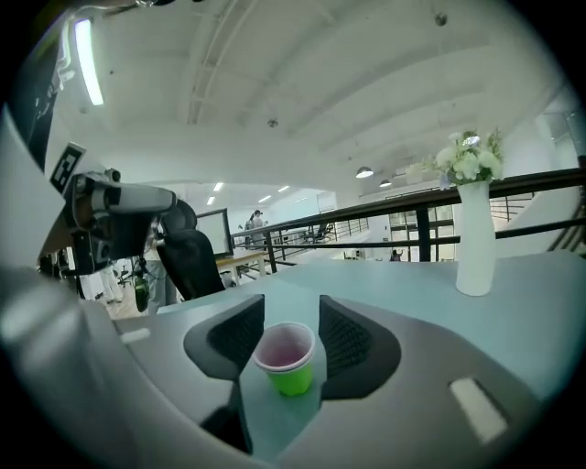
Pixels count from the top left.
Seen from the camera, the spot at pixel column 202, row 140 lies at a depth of 87.6 in.
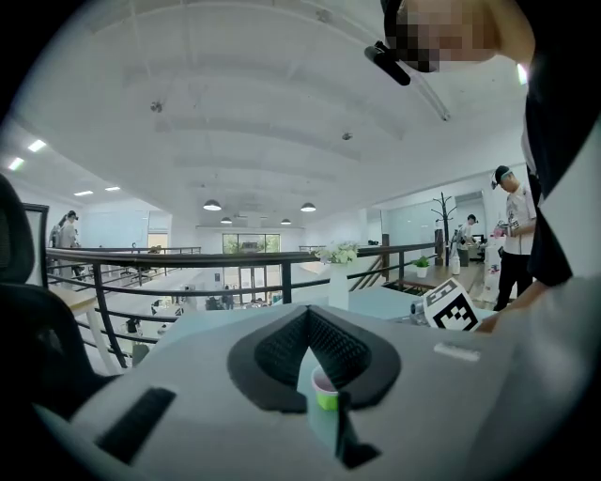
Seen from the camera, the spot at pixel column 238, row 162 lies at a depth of 143.9 in.
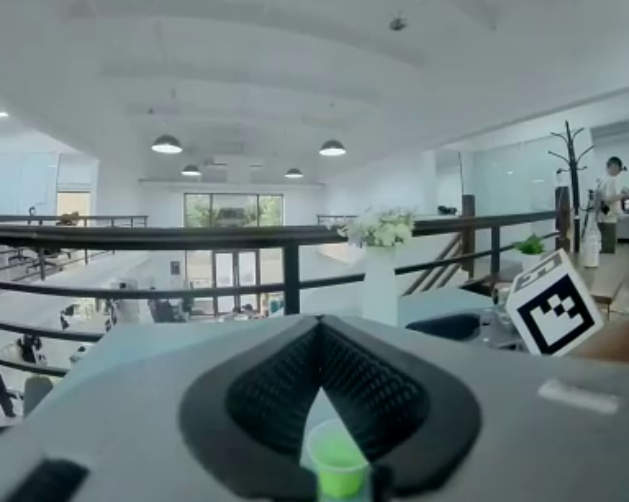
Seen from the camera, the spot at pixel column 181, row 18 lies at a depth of 78.4 in.
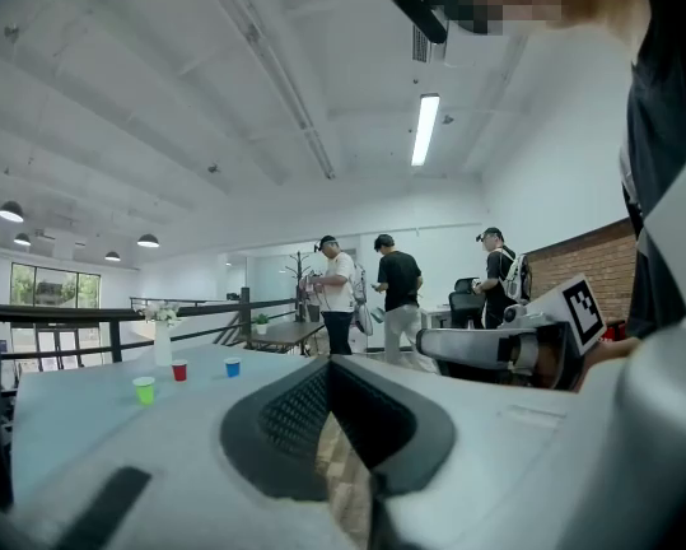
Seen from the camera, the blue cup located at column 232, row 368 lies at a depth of 27.1 in.
